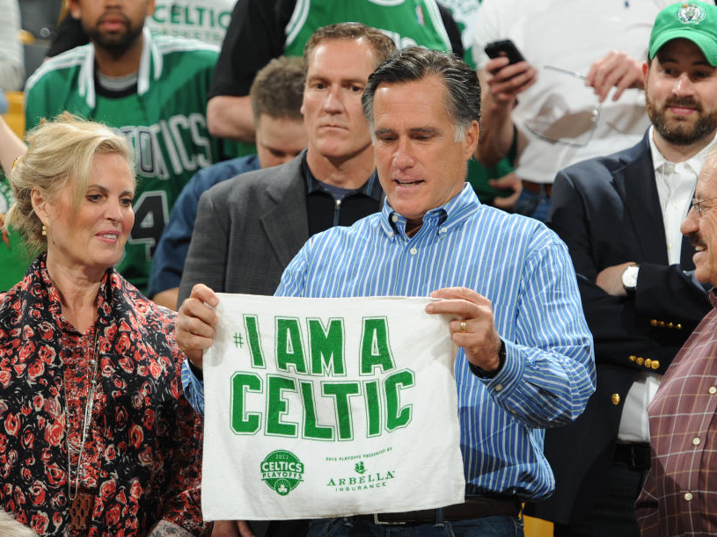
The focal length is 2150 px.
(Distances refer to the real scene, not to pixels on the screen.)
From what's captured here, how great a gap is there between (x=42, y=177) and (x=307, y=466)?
1.58 metres

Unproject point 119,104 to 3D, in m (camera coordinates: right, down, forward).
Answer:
(-1.14, -0.78, 10.21)

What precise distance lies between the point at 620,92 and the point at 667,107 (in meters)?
0.88

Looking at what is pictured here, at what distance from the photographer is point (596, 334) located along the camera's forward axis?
7364mm

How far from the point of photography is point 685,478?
5845 mm

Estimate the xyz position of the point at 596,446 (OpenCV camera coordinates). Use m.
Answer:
(0.80, 0.59, 7.19)

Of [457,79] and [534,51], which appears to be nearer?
[457,79]

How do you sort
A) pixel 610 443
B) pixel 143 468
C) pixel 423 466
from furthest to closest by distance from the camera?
pixel 610 443
pixel 143 468
pixel 423 466

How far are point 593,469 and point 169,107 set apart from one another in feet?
12.4

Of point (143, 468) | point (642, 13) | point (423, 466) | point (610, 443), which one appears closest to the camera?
point (423, 466)

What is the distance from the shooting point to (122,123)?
33.3ft

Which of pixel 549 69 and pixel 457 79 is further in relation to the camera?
pixel 549 69

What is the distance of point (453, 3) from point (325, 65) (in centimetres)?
392

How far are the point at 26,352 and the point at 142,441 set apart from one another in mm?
413

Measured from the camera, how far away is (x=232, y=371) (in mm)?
5425

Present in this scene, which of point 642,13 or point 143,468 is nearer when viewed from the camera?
point 143,468

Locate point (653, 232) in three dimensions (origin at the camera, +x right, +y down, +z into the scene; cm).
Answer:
(104, -13, 758)

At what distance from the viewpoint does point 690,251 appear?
7.51 m

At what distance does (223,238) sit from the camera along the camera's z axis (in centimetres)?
746

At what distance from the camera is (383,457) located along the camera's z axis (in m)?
5.24

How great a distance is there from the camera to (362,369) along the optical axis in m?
5.31

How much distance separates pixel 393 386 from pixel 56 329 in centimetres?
130

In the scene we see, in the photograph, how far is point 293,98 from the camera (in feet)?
28.4
